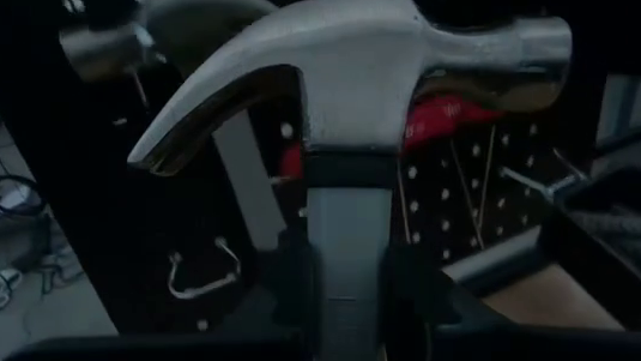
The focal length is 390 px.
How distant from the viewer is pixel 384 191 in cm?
9.0

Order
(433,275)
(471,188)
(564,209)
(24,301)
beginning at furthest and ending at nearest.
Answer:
(24,301) > (471,188) > (564,209) > (433,275)

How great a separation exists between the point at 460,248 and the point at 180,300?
26.1cm

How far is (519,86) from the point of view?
0.310 feet

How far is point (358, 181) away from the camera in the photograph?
9.0cm

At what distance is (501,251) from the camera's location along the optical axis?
40.6 cm

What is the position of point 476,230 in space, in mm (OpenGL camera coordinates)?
(150, -49, -380)

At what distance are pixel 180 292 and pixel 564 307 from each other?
34.5 centimetres

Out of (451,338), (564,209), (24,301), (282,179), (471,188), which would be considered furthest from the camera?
(24,301)

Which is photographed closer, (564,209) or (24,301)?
(564,209)

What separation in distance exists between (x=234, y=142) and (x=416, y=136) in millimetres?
121

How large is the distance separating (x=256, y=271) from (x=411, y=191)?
14.2 cm

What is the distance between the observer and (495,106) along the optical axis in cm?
9.8

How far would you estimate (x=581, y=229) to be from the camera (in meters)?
0.297

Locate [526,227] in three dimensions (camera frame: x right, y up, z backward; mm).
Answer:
(213, -49, -410)

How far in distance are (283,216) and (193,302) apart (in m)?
0.092

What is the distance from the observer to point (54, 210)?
0.219 meters

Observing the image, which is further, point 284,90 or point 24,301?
point 24,301

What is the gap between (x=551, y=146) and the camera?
381 mm

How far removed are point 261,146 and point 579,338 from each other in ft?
0.770

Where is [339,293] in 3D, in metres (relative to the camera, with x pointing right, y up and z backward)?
(0.004, -0.026, -0.089)

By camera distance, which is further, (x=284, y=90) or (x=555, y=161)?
(x=555, y=161)

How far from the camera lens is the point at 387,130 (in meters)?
0.090
